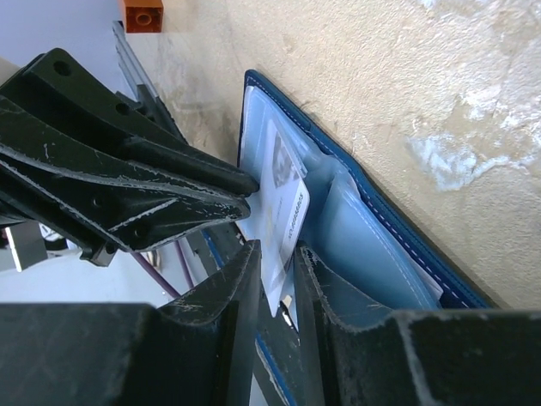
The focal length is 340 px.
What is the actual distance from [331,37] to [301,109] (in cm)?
3.3

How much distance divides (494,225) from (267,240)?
0.111m

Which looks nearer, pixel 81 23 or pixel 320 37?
pixel 320 37

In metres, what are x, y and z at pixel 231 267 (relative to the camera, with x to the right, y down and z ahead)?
(-0.012, 0.021, 0.108)

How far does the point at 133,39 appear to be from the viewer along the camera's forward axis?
1.509 feet

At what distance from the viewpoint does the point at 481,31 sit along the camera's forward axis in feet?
0.245

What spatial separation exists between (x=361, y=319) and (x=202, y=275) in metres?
0.333

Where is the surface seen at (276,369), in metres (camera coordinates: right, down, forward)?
(0.005, 0.119, 0.239)

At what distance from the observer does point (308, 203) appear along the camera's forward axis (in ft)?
0.411

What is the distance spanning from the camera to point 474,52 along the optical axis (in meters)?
0.077

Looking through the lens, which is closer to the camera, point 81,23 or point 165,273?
point 81,23

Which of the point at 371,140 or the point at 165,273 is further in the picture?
the point at 165,273

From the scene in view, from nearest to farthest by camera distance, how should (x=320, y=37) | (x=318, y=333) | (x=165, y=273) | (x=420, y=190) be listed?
(x=318, y=333), (x=420, y=190), (x=320, y=37), (x=165, y=273)

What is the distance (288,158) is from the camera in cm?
13.8

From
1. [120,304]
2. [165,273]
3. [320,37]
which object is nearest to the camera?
[120,304]

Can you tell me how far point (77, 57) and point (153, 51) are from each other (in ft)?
0.931

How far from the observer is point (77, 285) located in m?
2.600

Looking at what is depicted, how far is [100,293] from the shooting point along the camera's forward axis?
2.585 metres

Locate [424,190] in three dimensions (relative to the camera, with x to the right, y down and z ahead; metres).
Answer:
(0.045, -0.004, 0.098)

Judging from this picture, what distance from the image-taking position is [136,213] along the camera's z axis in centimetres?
18.6

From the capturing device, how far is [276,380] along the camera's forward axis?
0.239 metres

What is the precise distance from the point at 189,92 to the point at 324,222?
0.204 meters

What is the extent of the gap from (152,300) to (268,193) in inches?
106.76
